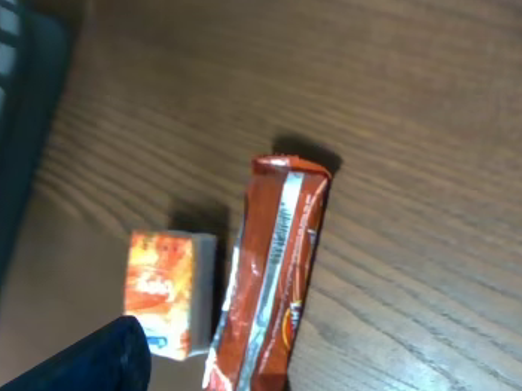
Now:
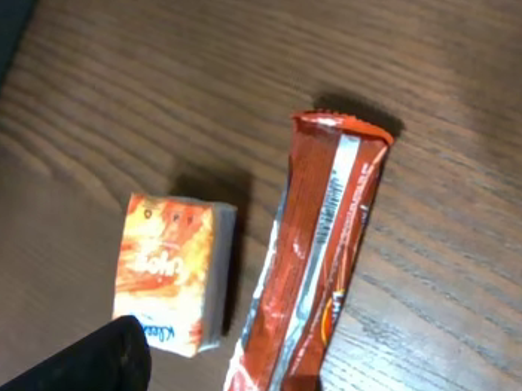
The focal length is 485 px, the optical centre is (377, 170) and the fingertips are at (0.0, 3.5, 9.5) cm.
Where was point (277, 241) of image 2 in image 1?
[238, 263]
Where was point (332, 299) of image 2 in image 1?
[290, 309]
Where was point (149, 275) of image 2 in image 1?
[148, 296]
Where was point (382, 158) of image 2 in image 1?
[325, 189]
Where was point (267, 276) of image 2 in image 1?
[233, 292]
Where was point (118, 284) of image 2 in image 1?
[126, 304]
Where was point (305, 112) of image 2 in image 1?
[260, 155]
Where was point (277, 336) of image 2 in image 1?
[242, 341]
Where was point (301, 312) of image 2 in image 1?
[261, 321]
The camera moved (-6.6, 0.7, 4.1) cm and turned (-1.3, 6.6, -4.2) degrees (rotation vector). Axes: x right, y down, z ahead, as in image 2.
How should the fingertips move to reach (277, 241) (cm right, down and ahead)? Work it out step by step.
Match in image 1: (238, 263)
Lens distortion: small
Without the rotation = (238, 263) rotated by (1.3, -6.6, 4.2) degrees = (170, 242)
Parallax in x = 170 - 277 = -107 px
Pixels from centre = 170 - 377 = -207 px
Depth = (focal length · move right - pixels from centre · move ahead) / parallax = (485 · (-6.6) - (-207) · 4.1) / (-107) = (-3201 - (-848.7)) / (-107) = -2352.3 / (-107) = 22.0 cm
Right of the camera = (x - centre x) · depth / focal length = (277 - 377) · 22.0 / 485 = -4.5 cm
Down from the camera = (y - centre y) · depth / focal length = (241 - 170) · 22.0 / 485 = 3.2 cm
Offset = (right, down, depth) - fingertips = (-4.5, 3.2, 22.0) - (0.0, 3.5, 9.5) = (-4.5, -0.3, 12.5) cm
Would the fingertips close on that exact spot? no
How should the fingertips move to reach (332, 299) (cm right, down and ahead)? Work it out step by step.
Match in image 1: (290, 309)
Lens distortion: small
Without the rotation = (290, 309) rotated by (1.3, -6.6, 4.2) degrees = (222, 292)
Parallax in x = 222 - 332 = -110 px
Pixels from centre = 222 - 377 = -155 px
Depth = (focal length · move right - pixels from centre · move ahead) / parallax = (485 · (-6.6) - (-155) · 4.1) / (-110) = (-3201 - (-635.5)) / (-110) = -2565.5 / (-110) = 23.3 cm
Right of the camera = (x - centre x) · depth / focal length = (332 - 377) · 23.3 / 485 = -2.2 cm
Down from the camera = (y - centre y) · depth / focal length = (299 - 170) · 23.3 / 485 = 6.2 cm
Offset = (right, down, depth) - fingertips = (-2.2, 6.2, 23.3) - (0.0, 3.5, 9.5) = (-2.2, 2.7, 13.8) cm
Would the fingertips close on that exact spot? no
